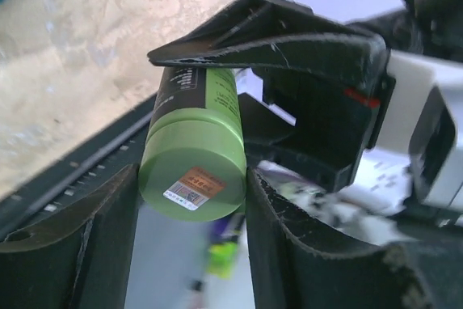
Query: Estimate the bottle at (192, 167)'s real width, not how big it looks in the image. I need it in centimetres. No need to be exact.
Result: Looks like 4 cm.
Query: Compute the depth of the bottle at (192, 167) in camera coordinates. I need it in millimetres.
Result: Its depth is about 132 mm.
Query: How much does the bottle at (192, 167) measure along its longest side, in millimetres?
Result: My estimate is 81 mm.
